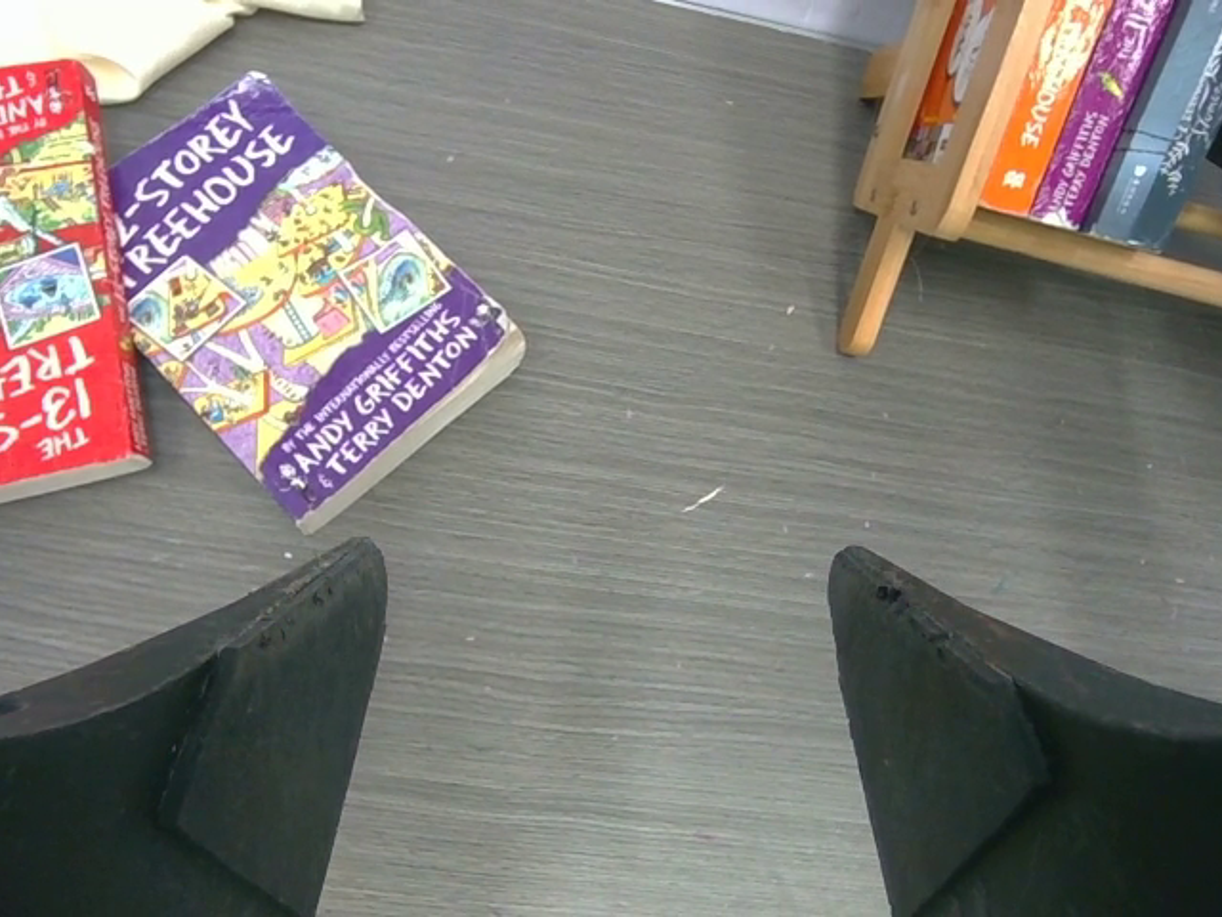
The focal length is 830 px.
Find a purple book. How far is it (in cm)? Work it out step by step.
Position in the image: (306, 289)
Opposite edges: (177, 390), (386, 203)
Size in pixels = sqrt((386 - 177)**2 + (390 - 203)**2) = 280 px
Real size ~ 12.8 cm
Depth = focal length * real size / size in pixels = 830 * 12.8 / 280 = 37.9 cm
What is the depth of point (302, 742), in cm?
11.0
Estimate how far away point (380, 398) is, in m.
0.364
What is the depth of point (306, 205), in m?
0.393
